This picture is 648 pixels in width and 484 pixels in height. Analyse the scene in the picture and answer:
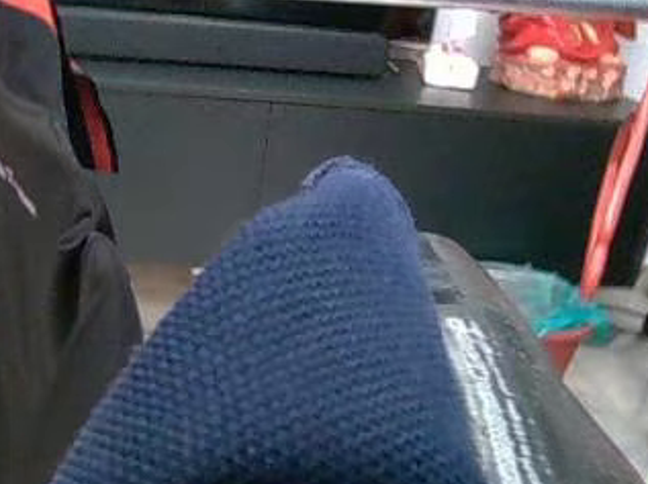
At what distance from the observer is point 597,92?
1671 millimetres

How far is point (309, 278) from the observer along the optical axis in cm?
6.3

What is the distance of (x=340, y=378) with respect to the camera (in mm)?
60

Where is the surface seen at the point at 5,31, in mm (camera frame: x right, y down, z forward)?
(-195, -129, 484)

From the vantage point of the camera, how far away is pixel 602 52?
5.525ft

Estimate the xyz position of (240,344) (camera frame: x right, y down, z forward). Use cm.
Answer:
(-0.6, 0.8, 6.0)

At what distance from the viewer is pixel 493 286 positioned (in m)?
0.083

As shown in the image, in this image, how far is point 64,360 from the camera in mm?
444

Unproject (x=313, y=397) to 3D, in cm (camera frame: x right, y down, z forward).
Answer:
(-0.1, 1.1, 5.9)

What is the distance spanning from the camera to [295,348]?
0.197 ft

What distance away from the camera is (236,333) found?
6.1cm

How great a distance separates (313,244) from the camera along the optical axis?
65mm
